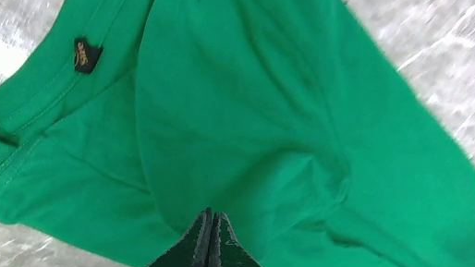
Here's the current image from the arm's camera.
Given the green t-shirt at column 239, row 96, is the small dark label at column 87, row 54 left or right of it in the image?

Left.

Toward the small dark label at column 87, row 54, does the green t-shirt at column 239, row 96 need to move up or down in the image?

Up.

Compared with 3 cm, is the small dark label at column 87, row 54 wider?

No.

